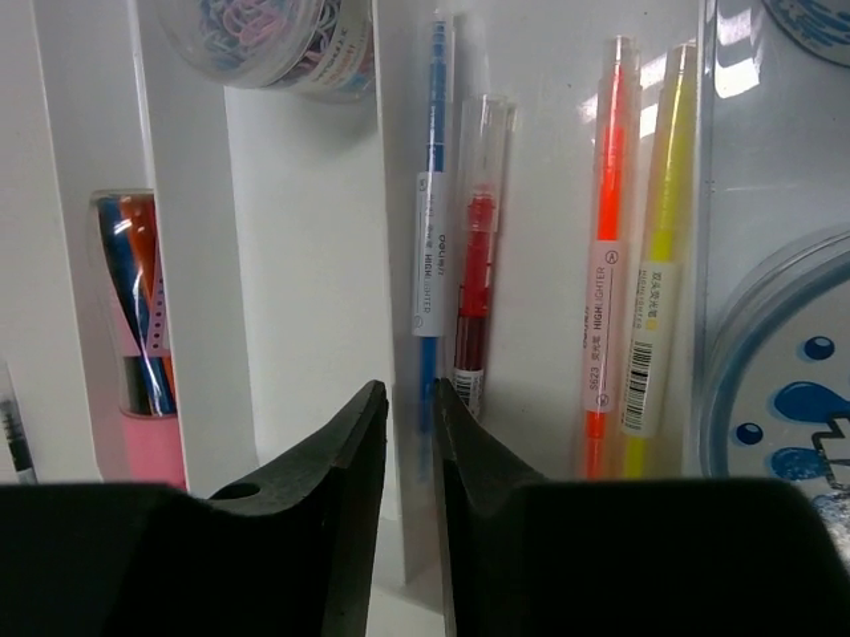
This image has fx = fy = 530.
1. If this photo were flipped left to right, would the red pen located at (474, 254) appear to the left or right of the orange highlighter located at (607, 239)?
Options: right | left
right
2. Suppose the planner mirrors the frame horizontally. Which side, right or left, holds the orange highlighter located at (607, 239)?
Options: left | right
left
